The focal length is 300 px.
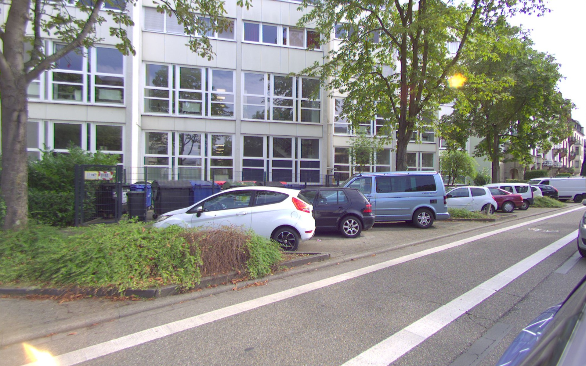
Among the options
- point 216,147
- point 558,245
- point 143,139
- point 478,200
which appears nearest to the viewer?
point 558,245

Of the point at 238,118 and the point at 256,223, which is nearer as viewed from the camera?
the point at 256,223

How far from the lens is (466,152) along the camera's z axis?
27.7 metres

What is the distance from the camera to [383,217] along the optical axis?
1066 centimetres

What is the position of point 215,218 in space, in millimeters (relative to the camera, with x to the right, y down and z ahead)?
(-1614, 827, 6678)

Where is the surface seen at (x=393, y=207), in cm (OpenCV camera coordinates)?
(366, 94, 1060)

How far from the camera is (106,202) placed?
11391 mm

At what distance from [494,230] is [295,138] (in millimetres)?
11744

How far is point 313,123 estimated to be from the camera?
62.5 feet

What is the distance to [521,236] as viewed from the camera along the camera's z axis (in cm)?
861

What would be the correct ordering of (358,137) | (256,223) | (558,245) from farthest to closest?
(358,137), (558,245), (256,223)

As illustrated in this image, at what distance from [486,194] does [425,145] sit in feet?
42.9

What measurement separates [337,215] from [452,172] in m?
25.5

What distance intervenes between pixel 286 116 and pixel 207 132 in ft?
16.1

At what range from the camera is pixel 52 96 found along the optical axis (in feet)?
47.6

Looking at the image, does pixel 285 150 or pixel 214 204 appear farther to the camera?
pixel 285 150

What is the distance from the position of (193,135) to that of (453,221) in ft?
51.5

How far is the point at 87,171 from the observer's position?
374 inches

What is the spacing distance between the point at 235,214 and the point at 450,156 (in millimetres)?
28324

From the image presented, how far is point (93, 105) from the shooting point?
1478 cm

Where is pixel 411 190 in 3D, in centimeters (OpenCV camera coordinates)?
(427, 37, 1058)

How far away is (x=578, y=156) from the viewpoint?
71.1 m
